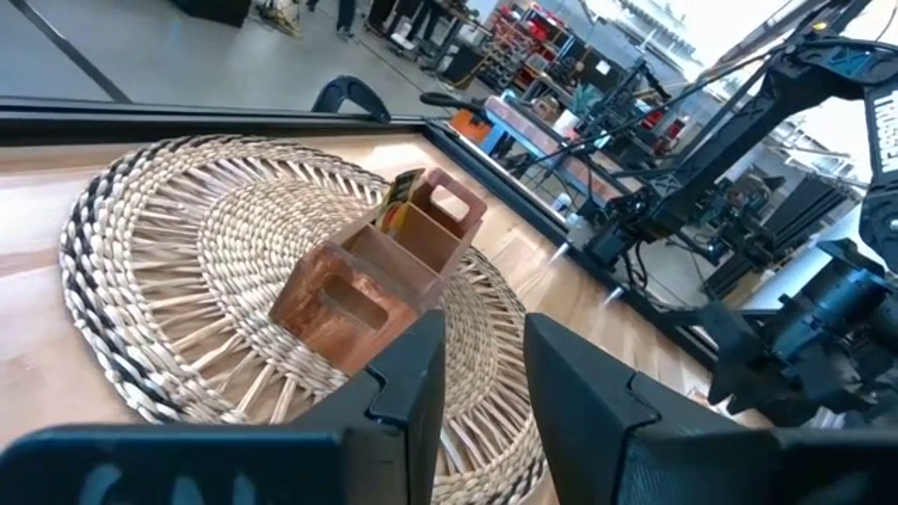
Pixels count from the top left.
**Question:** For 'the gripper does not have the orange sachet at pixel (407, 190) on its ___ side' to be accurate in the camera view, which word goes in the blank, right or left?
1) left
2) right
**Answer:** 2

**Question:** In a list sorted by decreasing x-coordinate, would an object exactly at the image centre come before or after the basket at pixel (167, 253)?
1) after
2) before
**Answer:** 2

